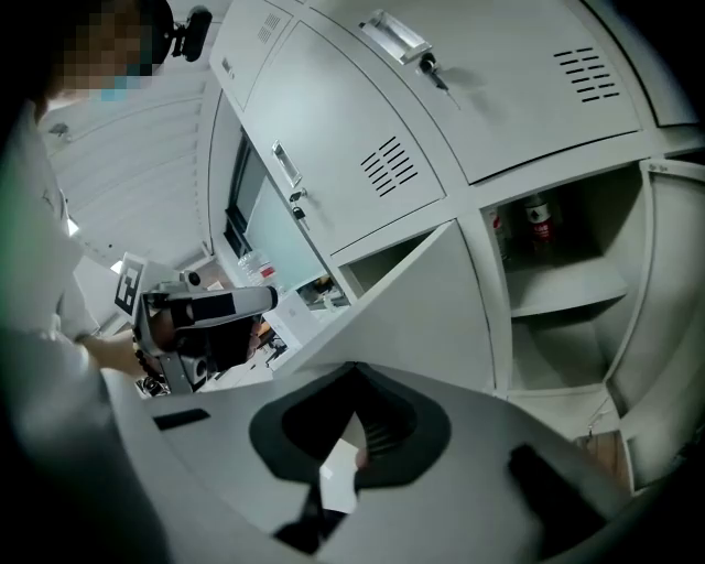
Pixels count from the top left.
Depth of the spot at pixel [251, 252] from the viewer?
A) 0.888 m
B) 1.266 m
B) 1.266 m
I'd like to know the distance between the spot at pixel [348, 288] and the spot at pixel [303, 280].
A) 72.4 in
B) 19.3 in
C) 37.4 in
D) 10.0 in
A) 72.4 in
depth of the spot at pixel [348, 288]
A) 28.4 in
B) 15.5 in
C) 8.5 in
B) 15.5 in
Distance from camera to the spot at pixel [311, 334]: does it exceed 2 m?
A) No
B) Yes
A) No
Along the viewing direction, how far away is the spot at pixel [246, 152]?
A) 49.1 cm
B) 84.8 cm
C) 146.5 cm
C) 146.5 cm
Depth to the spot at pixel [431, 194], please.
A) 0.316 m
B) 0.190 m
B) 0.190 m
